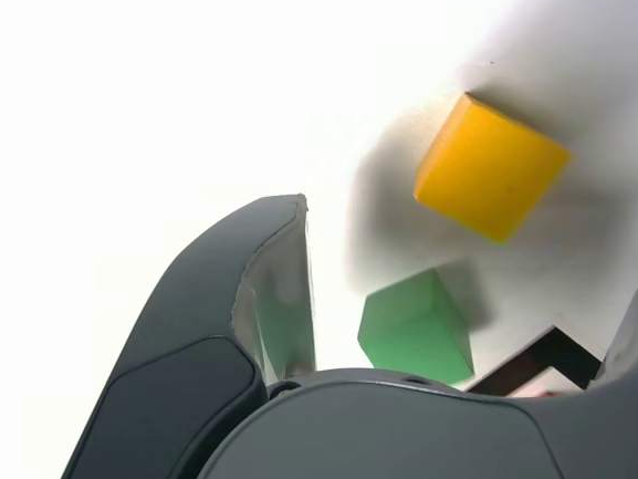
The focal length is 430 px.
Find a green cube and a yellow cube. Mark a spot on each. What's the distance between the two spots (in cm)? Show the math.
Green cube: pixel (414, 329), depth ≈ 18.9 cm
Yellow cube: pixel (488, 166), depth ≈ 15.4 cm
Difference in the image plane ≈ 6.8 cm
Depth difference = 18.9 - 15.4 = 3.5 cm
Distance = √(difference in the image plane² + depth difference²) = √(6.8² + 3.5²) = 7.6 cm
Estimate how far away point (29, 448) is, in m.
0.386
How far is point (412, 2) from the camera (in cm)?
17.4
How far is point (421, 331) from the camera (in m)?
0.188
